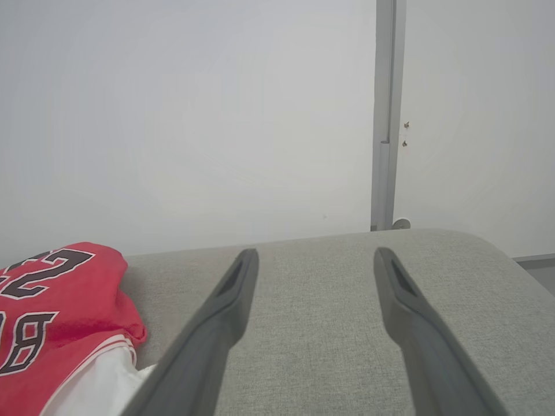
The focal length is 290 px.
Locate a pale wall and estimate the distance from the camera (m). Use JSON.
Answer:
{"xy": [171, 115], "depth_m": 0.498}

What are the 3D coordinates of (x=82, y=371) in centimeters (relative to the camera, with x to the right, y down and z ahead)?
(-15.6, 13.1, 23.9)

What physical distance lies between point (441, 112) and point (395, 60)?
0.144 meters

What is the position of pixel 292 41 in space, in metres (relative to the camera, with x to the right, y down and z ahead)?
(0.024, -0.264, 0.447)

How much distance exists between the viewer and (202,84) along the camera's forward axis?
47.6 cm

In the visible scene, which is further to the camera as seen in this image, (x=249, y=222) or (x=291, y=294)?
(x=249, y=222)

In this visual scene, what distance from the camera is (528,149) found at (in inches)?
21.87

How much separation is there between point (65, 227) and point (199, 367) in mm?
659

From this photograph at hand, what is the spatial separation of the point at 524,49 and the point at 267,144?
1.711 feet

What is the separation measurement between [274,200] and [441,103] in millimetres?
381

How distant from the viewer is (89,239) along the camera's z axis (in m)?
0.606

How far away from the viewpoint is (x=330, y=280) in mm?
347

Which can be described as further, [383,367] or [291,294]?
[291,294]

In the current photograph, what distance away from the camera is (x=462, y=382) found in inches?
2.11

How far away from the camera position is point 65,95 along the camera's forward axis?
0.483m

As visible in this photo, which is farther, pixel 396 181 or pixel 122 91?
pixel 396 181

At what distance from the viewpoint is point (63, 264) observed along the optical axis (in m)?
0.332

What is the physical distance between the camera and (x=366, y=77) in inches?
18.21
